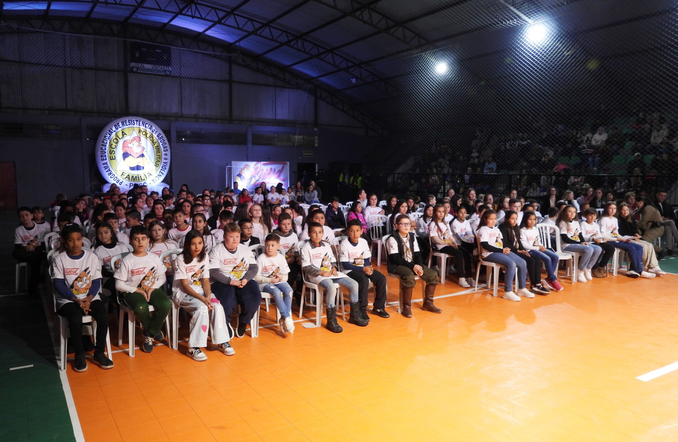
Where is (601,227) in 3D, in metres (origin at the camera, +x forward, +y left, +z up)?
(7.34, -4.06, -0.10)

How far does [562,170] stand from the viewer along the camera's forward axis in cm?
1247

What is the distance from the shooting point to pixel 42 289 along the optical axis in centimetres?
620

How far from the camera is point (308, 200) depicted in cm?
1388

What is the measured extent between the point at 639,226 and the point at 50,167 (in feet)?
52.8

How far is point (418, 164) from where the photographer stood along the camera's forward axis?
16.8m

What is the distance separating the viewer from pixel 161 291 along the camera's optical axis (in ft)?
13.9

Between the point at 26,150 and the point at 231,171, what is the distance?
6.31 m

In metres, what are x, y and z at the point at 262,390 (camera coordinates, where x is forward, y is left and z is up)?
(3.44, 0.56, -1.23)

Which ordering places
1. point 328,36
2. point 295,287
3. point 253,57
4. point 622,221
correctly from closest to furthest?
point 295,287 → point 622,221 → point 328,36 → point 253,57

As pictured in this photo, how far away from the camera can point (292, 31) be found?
15070 millimetres

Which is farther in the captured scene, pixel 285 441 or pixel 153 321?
pixel 153 321

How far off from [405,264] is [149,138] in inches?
469

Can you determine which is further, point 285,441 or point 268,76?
point 268,76

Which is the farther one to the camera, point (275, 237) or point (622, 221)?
point (622, 221)

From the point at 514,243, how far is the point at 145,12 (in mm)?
13304

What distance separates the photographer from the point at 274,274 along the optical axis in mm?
4750

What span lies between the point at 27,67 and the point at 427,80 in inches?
481

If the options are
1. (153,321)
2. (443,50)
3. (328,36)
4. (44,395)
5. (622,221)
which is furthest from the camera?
(328,36)

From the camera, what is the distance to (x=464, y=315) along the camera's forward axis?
17.2 feet

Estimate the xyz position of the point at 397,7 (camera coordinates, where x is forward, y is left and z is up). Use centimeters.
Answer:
(1204, -148, 543)

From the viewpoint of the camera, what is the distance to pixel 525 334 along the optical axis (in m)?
4.61

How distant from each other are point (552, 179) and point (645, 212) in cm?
381
